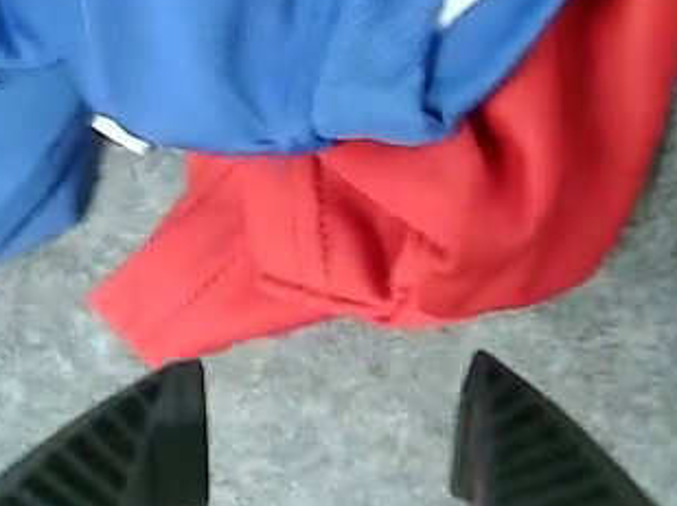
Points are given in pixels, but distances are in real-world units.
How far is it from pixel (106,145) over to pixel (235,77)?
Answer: Approx. 2.9 inches
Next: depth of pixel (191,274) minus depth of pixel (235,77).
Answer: Approx. 1.9 inches
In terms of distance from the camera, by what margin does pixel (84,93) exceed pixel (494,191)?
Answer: Approx. 1.1 inches
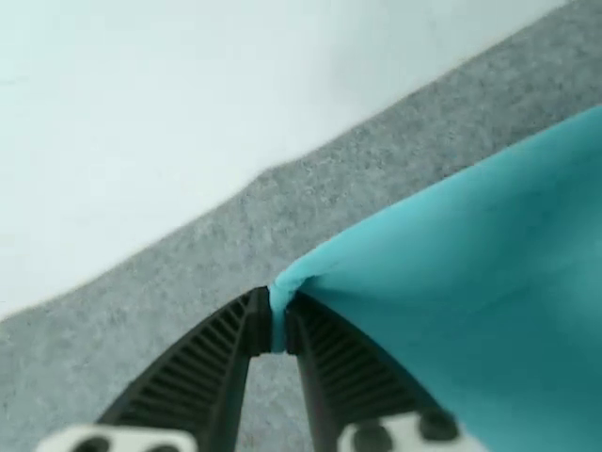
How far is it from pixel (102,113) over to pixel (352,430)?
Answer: Approx. 12.0 inches
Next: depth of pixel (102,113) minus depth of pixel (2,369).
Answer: Approx. -5.0 inches
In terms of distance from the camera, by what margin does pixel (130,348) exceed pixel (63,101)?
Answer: Approx. 2.6 inches
